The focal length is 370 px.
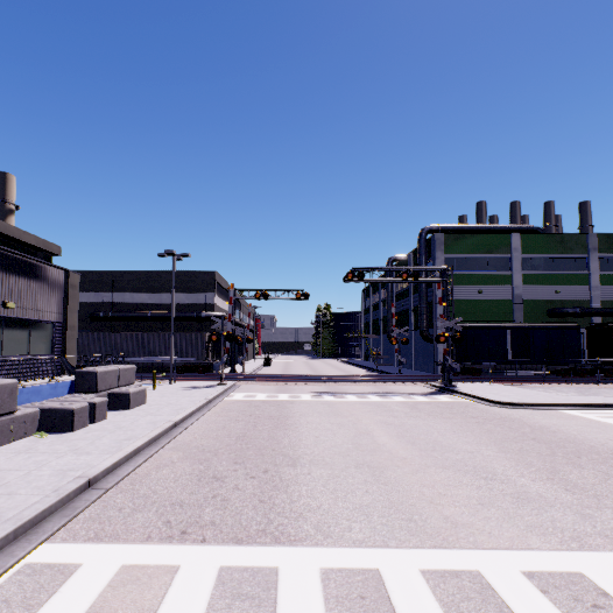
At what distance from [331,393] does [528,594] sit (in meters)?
20.4

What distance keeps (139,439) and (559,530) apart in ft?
33.8

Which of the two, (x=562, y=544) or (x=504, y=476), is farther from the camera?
(x=504, y=476)

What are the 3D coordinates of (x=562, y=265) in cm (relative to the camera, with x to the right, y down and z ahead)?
(2688, -418, 4150)

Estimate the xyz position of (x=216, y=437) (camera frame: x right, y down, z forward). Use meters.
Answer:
(-3.11, 4.53, 12.40)

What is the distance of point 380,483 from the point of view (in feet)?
28.0

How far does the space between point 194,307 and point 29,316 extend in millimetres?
24410

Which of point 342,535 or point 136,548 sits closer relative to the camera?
point 136,548

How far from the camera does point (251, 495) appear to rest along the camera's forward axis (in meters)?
7.58

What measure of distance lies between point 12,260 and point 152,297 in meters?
25.7

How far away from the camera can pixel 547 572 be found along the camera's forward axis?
526 cm

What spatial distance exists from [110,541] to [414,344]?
44.9 meters

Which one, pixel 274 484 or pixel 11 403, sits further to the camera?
pixel 11 403

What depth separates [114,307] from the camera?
127 feet

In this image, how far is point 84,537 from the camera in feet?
18.7

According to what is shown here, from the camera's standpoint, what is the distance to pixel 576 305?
4094 cm

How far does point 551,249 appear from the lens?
4150cm

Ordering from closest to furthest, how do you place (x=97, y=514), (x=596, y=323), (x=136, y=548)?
(x=136, y=548), (x=97, y=514), (x=596, y=323)

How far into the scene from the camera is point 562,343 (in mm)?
35167

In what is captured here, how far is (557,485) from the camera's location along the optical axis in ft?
28.6

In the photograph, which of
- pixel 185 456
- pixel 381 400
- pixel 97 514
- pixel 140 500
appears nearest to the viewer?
pixel 97 514

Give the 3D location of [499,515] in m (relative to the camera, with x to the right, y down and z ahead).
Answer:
(3.58, 3.93, 7.03)

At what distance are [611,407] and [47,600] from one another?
24.6 m
